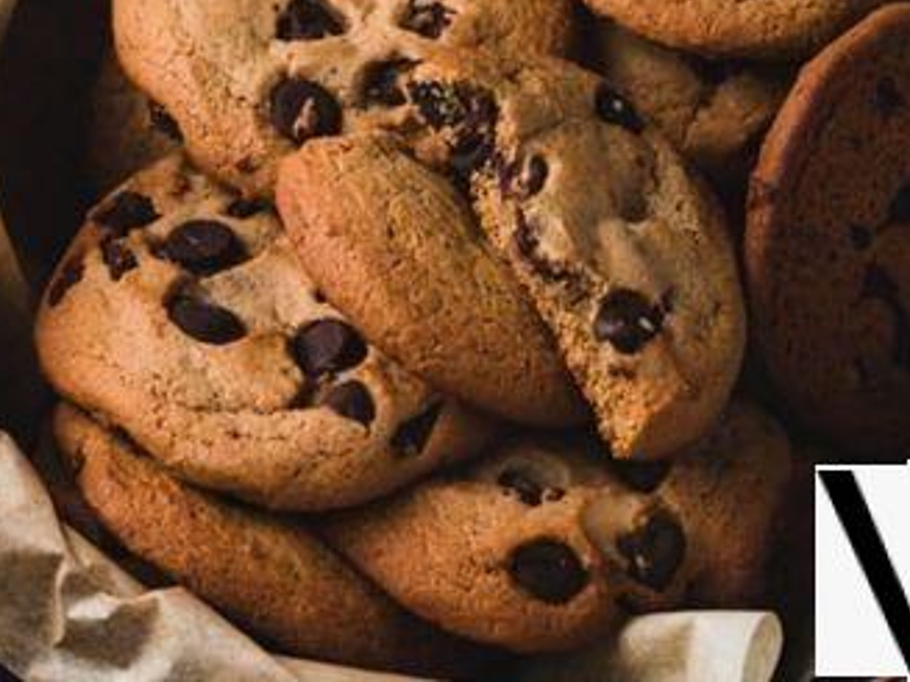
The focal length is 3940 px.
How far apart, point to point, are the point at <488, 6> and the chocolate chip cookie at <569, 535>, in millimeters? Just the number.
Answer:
77
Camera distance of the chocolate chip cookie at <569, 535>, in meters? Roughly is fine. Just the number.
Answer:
0.52
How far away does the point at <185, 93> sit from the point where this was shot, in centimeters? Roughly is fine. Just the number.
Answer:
54
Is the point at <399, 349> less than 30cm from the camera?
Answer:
nope
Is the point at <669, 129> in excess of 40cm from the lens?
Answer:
yep
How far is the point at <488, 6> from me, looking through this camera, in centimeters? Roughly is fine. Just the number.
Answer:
55
